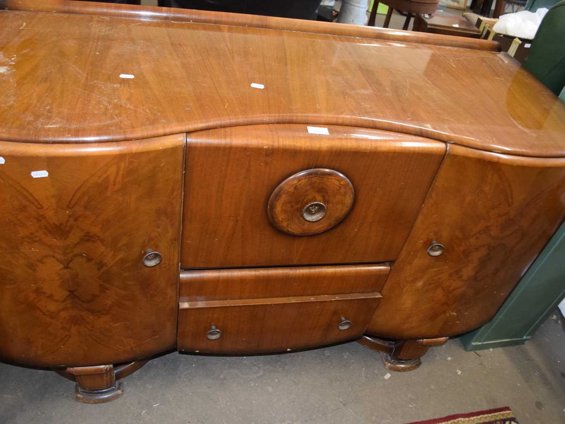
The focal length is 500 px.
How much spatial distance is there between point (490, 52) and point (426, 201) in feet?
1.94

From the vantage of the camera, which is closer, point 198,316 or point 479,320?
point 198,316

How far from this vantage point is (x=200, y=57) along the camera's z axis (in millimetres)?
1030

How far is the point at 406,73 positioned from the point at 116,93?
639mm

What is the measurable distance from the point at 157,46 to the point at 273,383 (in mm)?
942

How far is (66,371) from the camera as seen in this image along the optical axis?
1.19 metres

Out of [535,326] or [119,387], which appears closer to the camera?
[119,387]

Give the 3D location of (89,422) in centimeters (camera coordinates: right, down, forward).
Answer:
(-48, 53, 124)

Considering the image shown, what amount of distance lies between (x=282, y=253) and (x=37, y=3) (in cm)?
77

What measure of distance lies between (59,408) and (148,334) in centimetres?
37

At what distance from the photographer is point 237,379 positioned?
4.61 feet

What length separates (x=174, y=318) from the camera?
111 cm

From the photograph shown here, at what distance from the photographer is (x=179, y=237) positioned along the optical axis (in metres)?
0.95

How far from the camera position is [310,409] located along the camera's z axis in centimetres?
136

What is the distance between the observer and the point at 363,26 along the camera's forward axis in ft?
4.24

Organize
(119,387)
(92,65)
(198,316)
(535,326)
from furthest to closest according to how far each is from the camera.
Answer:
(535,326) → (119,387) → (198,316) → (92,65)

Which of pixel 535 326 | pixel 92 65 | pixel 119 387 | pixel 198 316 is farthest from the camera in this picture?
pixel 535 326

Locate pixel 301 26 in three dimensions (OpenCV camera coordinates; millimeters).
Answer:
(46, -456, 1227)

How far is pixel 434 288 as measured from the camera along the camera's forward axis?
4.00 feet

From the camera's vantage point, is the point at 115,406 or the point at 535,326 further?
the point at 535,326

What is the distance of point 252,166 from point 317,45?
464 mm

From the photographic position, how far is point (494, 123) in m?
1.01

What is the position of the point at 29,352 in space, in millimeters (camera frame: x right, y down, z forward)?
(-545, 303, 1065)
